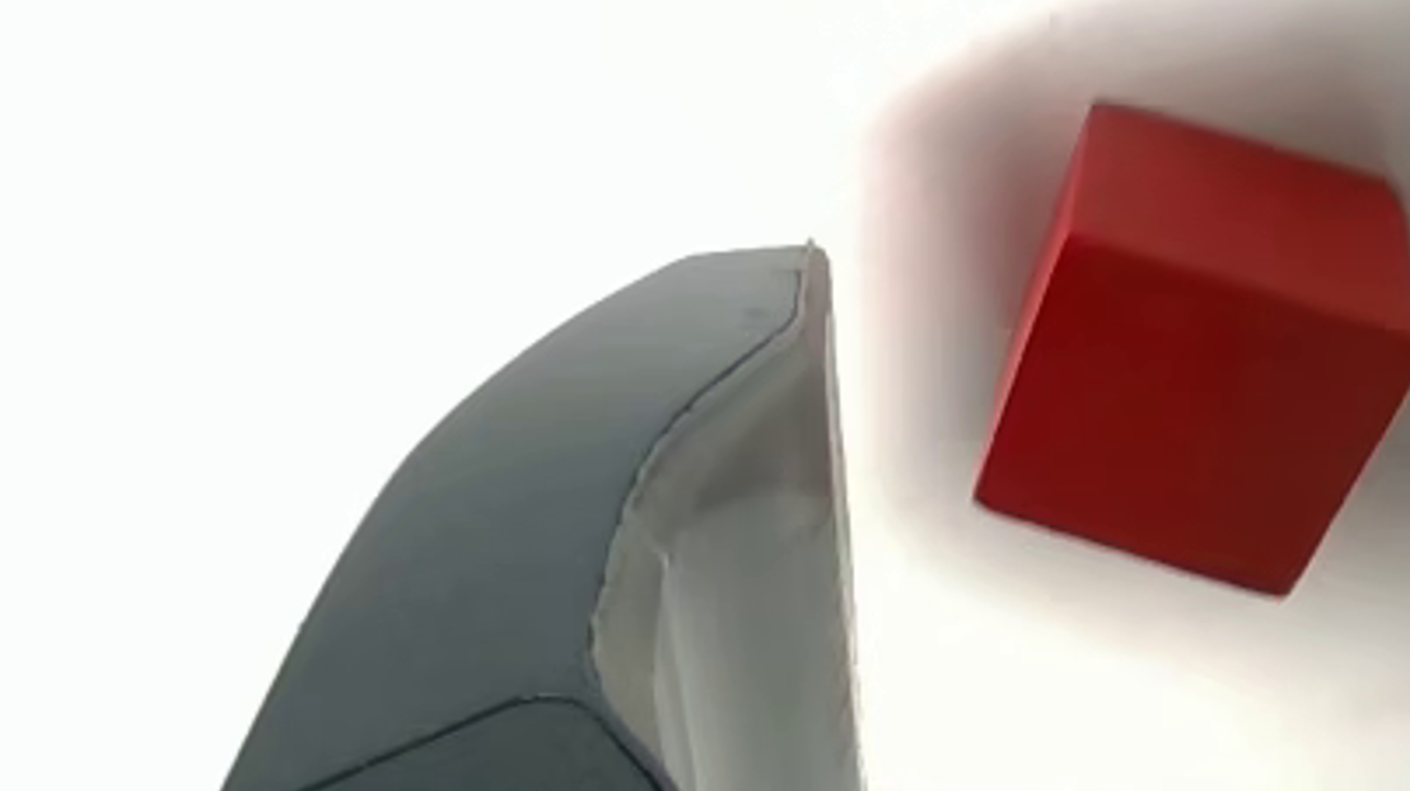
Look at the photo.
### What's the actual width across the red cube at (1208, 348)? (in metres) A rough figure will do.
0.04 metres

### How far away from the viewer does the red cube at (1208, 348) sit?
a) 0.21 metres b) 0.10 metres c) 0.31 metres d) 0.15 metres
d

